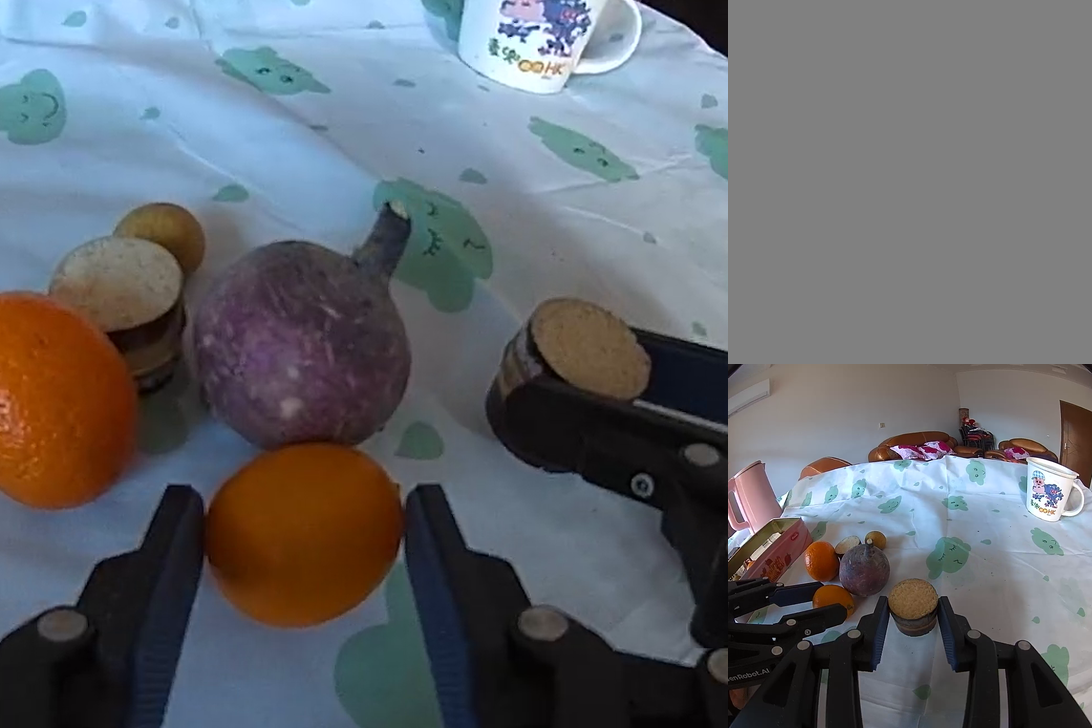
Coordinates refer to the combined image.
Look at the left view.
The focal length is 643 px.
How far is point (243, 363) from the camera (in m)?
0.128
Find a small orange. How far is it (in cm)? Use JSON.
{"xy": [304, 533], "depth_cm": 10.8}
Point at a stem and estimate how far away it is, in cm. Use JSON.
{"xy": [384, 240], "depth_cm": 13.2}
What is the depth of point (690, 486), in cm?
9.6
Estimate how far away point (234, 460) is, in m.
0.151
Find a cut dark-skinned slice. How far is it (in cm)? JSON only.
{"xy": [122, 288], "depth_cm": 14.6}
